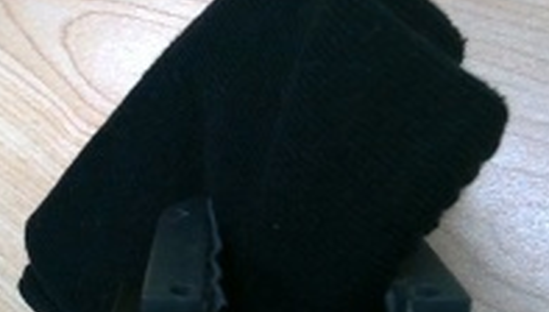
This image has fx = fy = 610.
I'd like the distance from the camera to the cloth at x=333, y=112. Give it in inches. around 3.2 inches
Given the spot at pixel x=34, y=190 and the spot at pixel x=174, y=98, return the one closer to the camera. the spot at pixel x=174, y=98
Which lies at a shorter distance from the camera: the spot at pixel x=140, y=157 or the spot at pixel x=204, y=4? the spot at pixel x=140, y=157
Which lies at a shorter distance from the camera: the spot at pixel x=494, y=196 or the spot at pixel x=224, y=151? the spot at pixel x=224, y=151
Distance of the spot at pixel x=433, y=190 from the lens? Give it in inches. around 3.1 inches
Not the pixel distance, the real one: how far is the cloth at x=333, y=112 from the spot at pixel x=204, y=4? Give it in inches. around 3.3 inches
